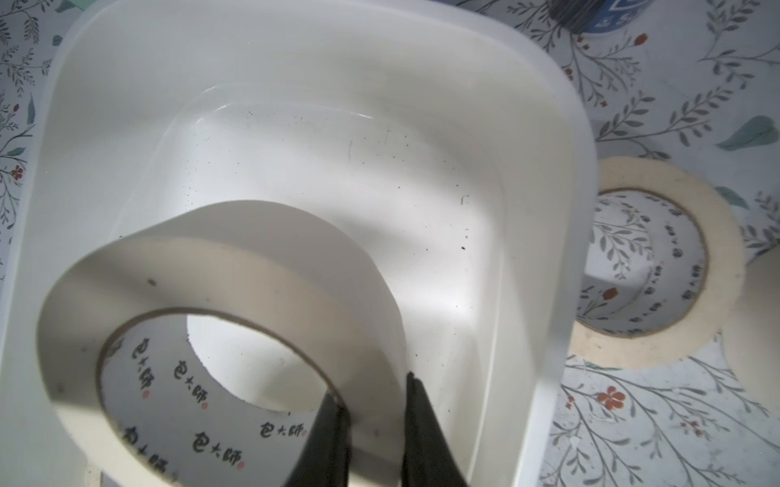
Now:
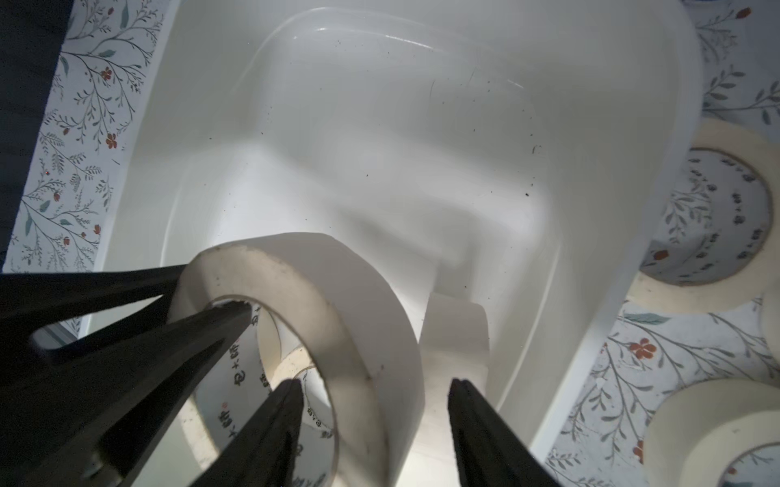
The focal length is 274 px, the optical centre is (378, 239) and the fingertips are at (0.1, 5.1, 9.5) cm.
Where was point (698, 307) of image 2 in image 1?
[654, 359]
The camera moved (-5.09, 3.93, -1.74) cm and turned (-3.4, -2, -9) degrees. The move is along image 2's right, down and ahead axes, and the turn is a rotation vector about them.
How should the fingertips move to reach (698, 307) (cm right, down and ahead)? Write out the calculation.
In image 1: (654, 359)
Lens distortion: small
Without the rotation = (654, 359) rotated by (3.4, 2, 9) degrees = (644, 386)
Parallax in y = 386 - 307 = 79 px
Pixels from centre = 386 - 239 = 147 px
Depth = (focal length * move down - pixels from centre * move ahead) / parallax = (274 * 3.93 - 147 * (-1.74)) / 79 = (1076.82 - (-255.78)) / 79 = 1332.6 / 79 = 16.9 cm
Right of the camera: about 19.9 cm
Down from the camera: about 4.0 cm
Offset = (right, down, depth) - fingertips = (19.9, 4.0, 16.9) - (0.1, 5.1, 9.5) = (19.8, -1.1, 7.4) cm
Would the fingertips close on that exact spot? no
